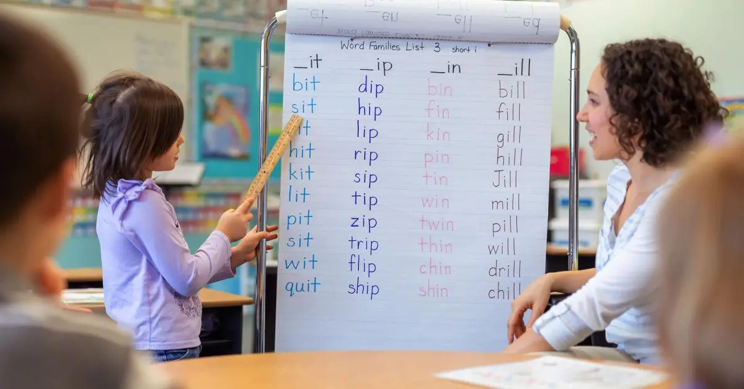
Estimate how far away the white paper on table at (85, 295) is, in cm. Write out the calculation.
Opposite edges: (61, 296), (104, 296)
Actual size ≈ 14.6 cm
Apparent size = 104 - 61 = 43 px
Focal length ≈ 780 px
Depth = focal length * actual size / apparent size = 780 * 14.6 / 43 = 264.8 cm
